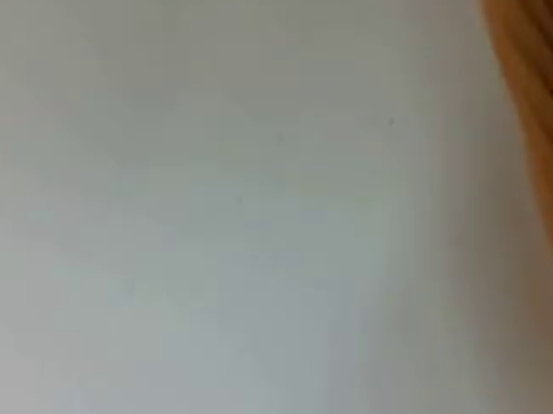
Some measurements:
Find the distance between the spot at pixel (x=286, y=243) and the camera. [metres] Just the number.
0.215
Camera-to-spot at pixel (x=338, y=23) range? [metres] Just the number.
0.211
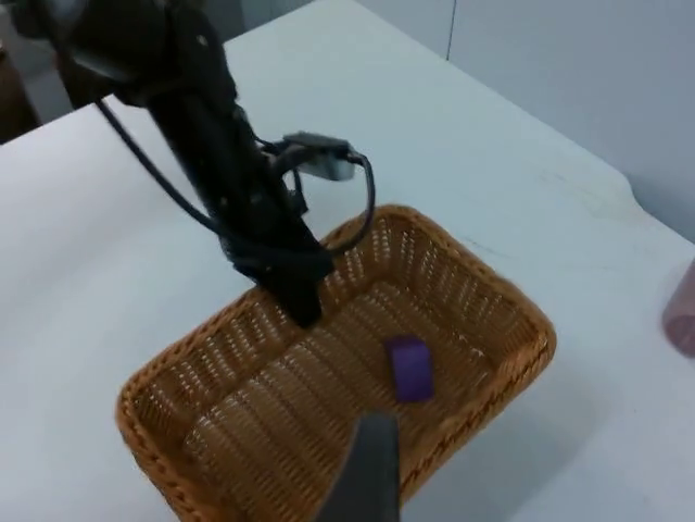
Find the distance between the block at (x=412, y=368) and the camera. [metres] Just the number.
0.544
Camera-to-basket at (x=532, y=326) range? [metres] Just the number.
0.526
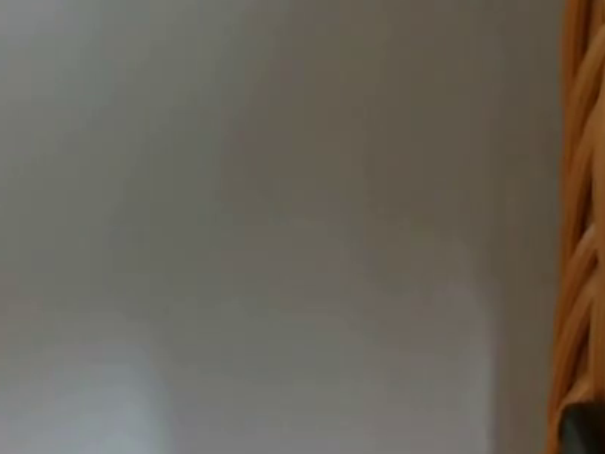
Find the distance between the spot at pixel (x=436, y=325) and the camera. [metres] Just the number.
0.158
Camera-to-spot at pixel (x=582, y=112) range? [metres] Just the number.
0.133
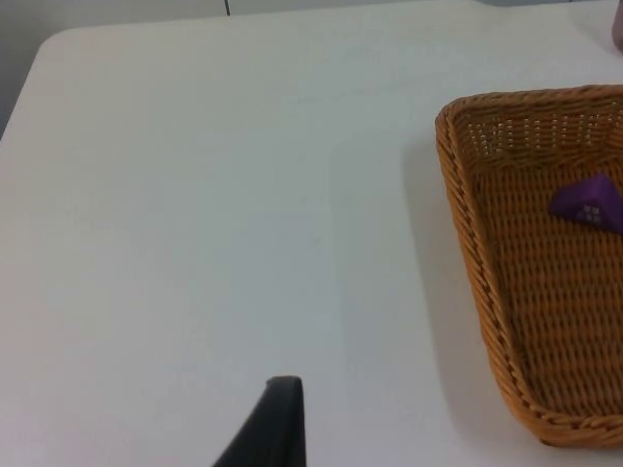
Find the distance between the spot at pixel (x=82, y=273) and the camera. [metres] Just the number.
0.524
Camera-to-basket at (x=463, y=218) range? [metres] Just the number.
0.458
